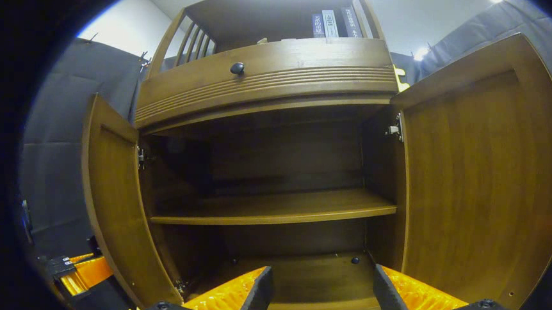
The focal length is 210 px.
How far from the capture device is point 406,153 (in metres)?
0.162

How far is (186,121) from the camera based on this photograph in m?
0.218

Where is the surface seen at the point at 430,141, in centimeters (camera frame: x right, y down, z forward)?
(11.8, -1.7, 12.7)

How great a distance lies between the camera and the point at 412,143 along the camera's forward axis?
155 millimetres

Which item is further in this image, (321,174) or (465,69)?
(321,174)

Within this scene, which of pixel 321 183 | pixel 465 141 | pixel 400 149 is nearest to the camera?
pixel 465 141

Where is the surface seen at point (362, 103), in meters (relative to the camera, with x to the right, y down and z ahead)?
(0.081, -0.060, 0.182)

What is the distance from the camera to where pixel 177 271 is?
23.9cm

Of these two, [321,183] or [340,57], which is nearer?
[340,57]

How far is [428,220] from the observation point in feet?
0.420

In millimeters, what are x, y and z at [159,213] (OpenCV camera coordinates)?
(-170, 83, 245)

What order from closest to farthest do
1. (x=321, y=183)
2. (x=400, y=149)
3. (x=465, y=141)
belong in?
(x=465, y=141)
(x=400, y=149)
(x=321, y=183)

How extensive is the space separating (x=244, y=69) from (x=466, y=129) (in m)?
0.205

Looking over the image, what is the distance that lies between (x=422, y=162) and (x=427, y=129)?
1.29 inches

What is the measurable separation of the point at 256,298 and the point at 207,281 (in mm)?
264

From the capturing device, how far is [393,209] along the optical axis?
0.590ft

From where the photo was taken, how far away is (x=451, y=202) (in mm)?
101

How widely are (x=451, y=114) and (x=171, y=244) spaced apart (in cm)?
36.5

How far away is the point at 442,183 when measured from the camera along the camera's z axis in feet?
0.370

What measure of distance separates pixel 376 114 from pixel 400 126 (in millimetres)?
79

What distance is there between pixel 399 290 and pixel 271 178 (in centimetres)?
33.5

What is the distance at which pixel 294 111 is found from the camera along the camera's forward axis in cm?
22.4

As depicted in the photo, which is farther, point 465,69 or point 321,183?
point 321,183
